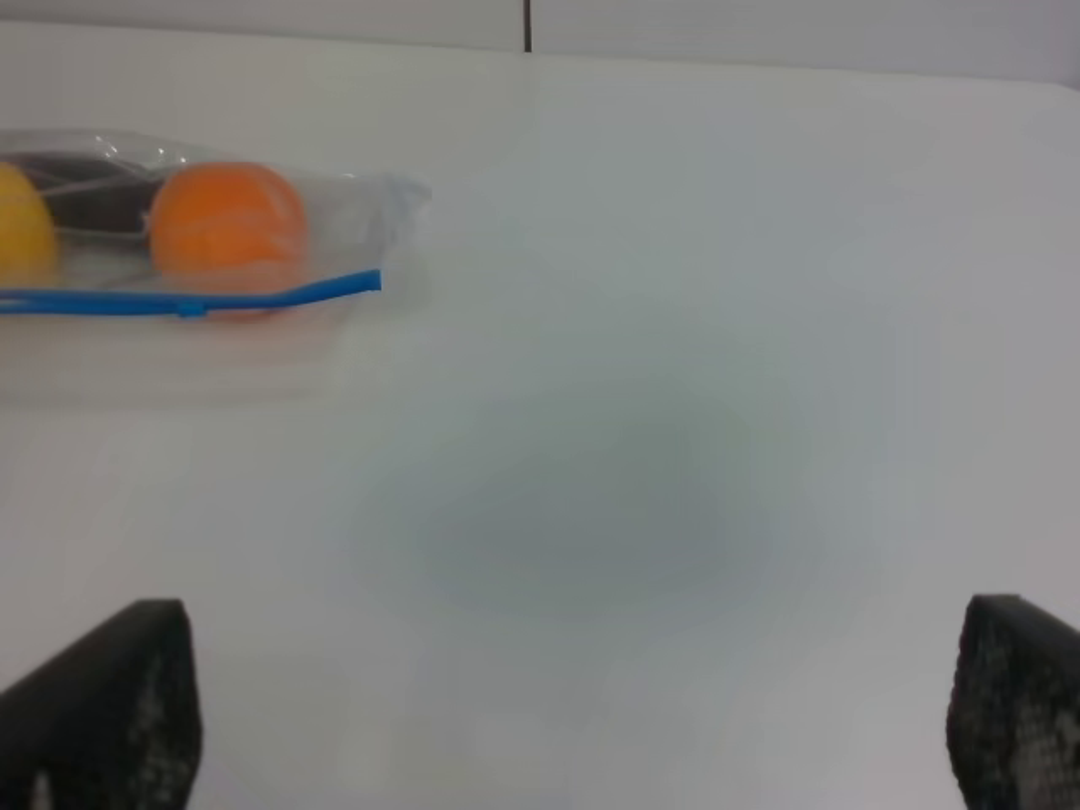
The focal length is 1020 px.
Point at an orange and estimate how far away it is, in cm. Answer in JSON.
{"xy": [226, 220], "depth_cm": 47.4}
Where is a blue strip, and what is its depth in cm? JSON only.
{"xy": [118, 302], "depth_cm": 44.5}
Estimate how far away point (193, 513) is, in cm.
44.5
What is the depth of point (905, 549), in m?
0.438
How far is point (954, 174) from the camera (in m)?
0.604
